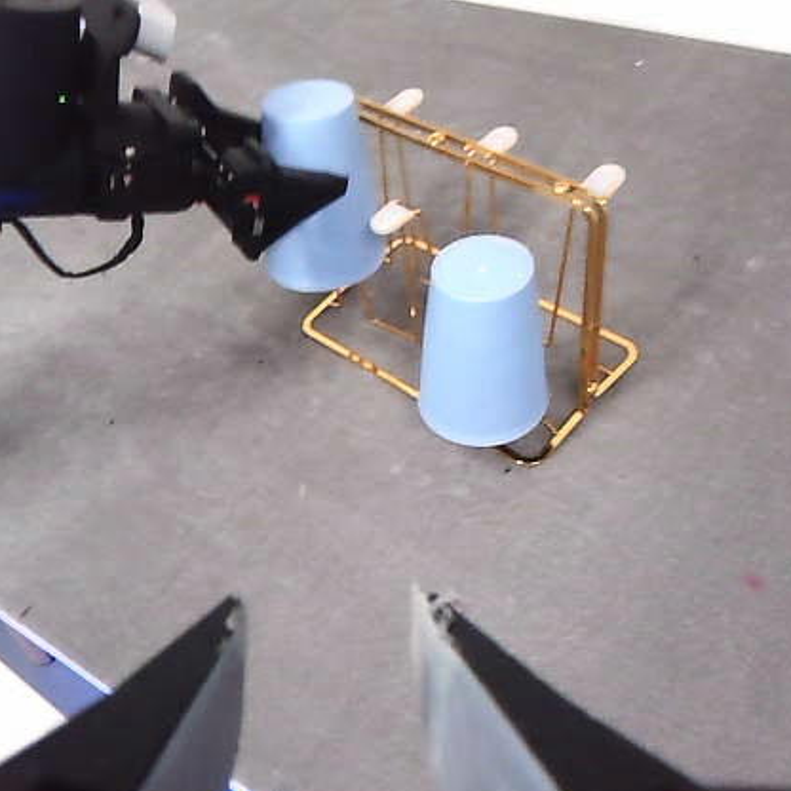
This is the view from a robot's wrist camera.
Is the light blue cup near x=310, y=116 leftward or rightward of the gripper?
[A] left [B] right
A

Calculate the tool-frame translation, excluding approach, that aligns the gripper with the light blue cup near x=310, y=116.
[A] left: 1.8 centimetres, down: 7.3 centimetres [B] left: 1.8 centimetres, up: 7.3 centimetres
B

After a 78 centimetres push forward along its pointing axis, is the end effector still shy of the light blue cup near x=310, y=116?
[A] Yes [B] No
B

